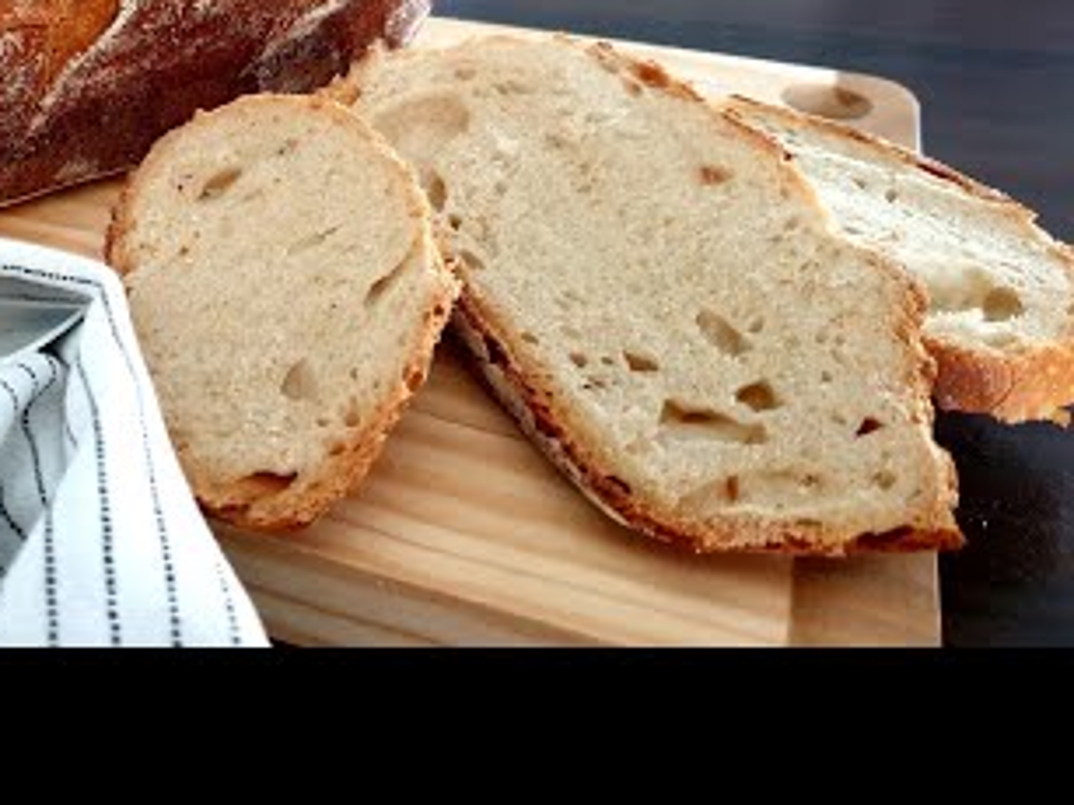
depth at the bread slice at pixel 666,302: 0.443 metres
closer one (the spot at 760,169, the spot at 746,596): The spot at 746,596
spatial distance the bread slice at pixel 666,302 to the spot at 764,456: 0.042 metres
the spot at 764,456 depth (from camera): 0.411 metres
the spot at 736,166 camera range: 0.457 metres
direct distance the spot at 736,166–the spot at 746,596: 0.097 metres
